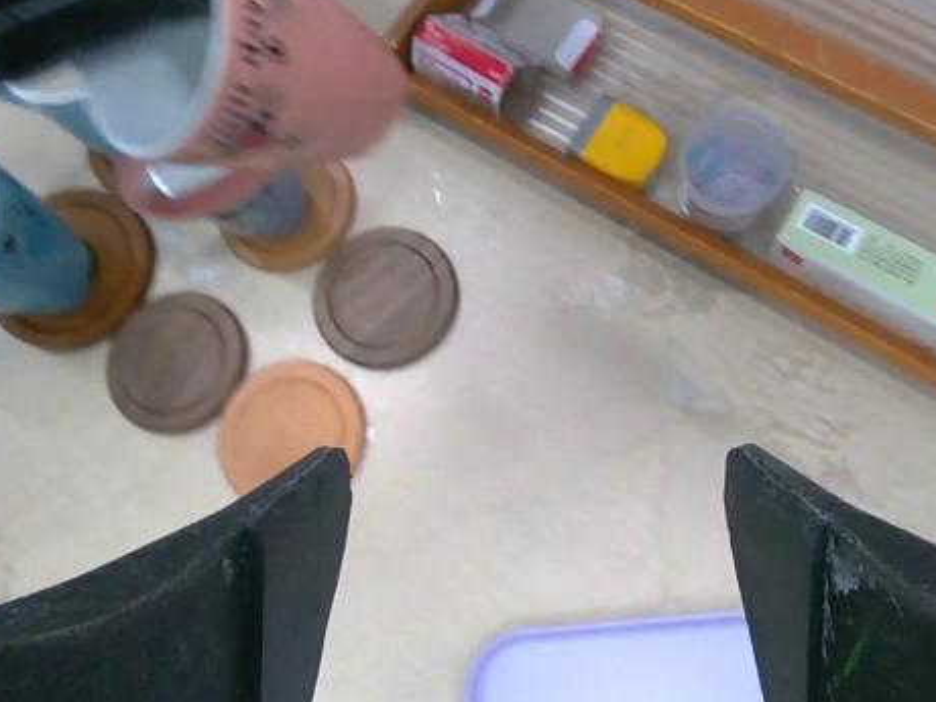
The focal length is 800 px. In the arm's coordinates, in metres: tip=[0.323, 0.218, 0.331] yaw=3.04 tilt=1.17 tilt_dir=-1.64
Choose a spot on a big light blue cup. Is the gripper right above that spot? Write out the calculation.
Big light blue cup: pixel (15, 273)
Spot straight below the gripper: (586, 552)
Error right in the image ≈ -0.309 m
Error up in the image ≈ 0.147 m
Image right, in the arm's axes = (cos(yaw), sin(yaw)) = (cos(3.04), sin(3.04)) = (-0.995, 0.101)
Image up, in the arm's axes = (-sin(yaw), cos(yaw)) = (-0.101, -0.995)
Move = error right × image right + error up × image up = -0.309 × (-0.995, 0.101) + 0.147 × (-0.101, -0.995) = (0.293, -0.177) m
New position = tip + move = (0.323, 0.218) + (0.293, -0.177) = (0.616, 0.041) m
Length of the move = √(0.293² + (-0.177)²) = 0.342 m
Lined up (within 0.02 m)? 0.342 ≥ 0.02, so no
